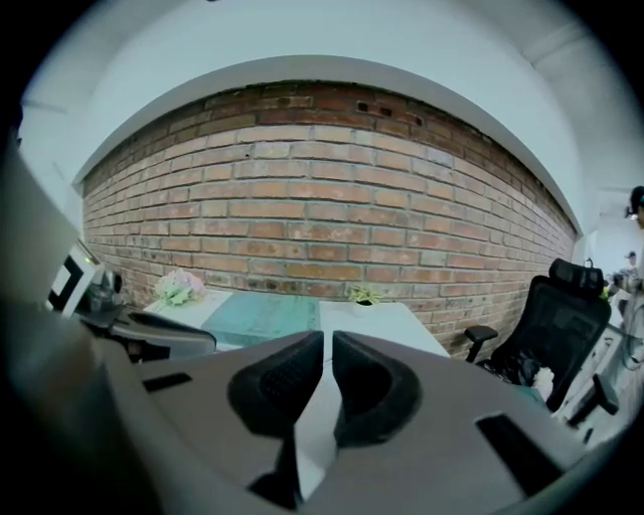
Input: Which of point (234, 331) and point (223, 280) is at the front, depth-wise?
Output: I'd say point (234, 331).
Input: What's the camera depth reading for point (406, 332)? Measure in centimetres.
Output: Somewhere near 32.8 cm.
Input: I need to know: is point (326, 155) nearer the camera than point (446, 331) is? Return a boolean.
Output: True
Input: What's the distance between point (234, 331) and point (406, 332)? Measure in centimetres.
Output: That's roughly 38.4 cm.
Input: Along the viewing direction, how far away is point (380, 255)? Measure in centimetres.
Output: It's roughly 45.2 cm from the lens.
